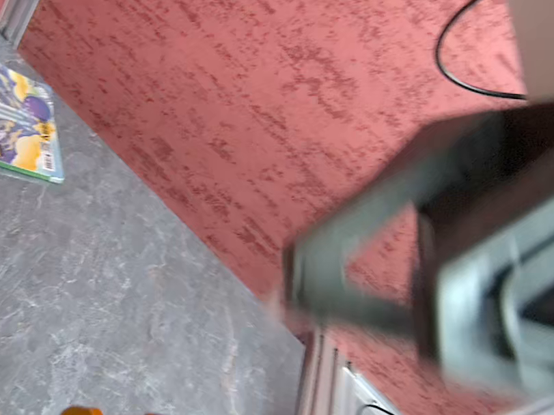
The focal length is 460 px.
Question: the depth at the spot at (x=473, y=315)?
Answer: about 8cm

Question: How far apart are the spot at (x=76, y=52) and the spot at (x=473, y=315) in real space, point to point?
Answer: about 80cm

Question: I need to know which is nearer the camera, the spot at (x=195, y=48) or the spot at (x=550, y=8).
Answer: the spot at (x=550, y=8)

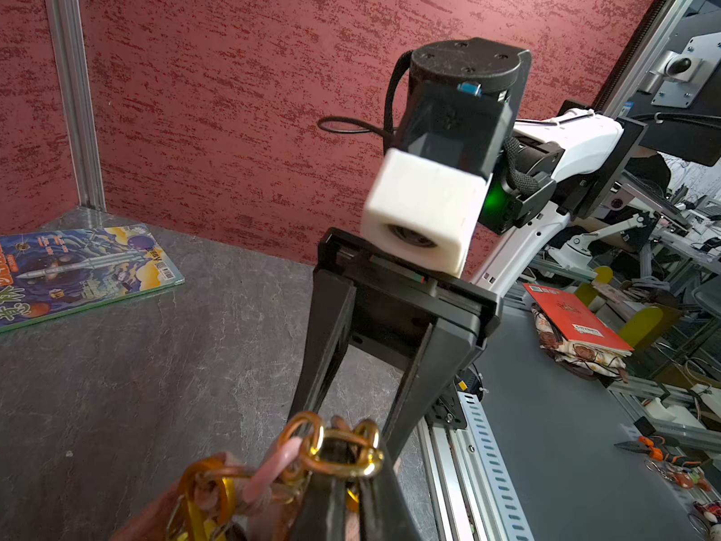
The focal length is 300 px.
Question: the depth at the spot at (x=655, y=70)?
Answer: about 61cm

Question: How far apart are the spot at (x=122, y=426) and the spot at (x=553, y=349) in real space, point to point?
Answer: about 83cm

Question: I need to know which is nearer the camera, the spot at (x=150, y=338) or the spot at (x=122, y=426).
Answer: the spot at (x=122, y=426)

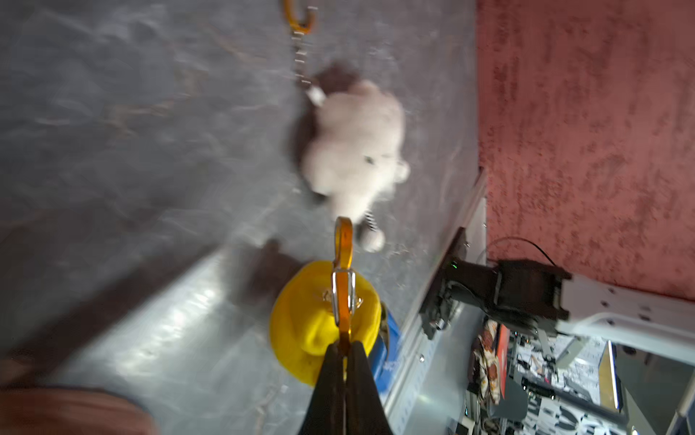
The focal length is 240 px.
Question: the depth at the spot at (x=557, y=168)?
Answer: about 51cm

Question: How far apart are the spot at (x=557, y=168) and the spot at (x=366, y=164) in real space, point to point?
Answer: about 57cm

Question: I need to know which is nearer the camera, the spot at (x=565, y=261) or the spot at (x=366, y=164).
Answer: the spot at (x=366, y=164)

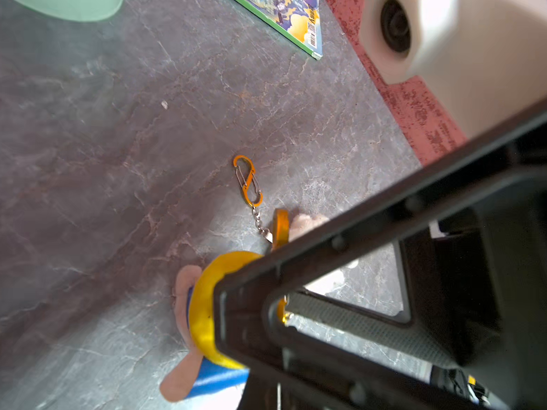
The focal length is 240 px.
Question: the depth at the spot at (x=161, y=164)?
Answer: about 21cm

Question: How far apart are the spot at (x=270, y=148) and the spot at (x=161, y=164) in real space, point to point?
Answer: about 13cm

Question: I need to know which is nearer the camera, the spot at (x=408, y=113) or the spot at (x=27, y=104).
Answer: the spot at (x=27, y=104)

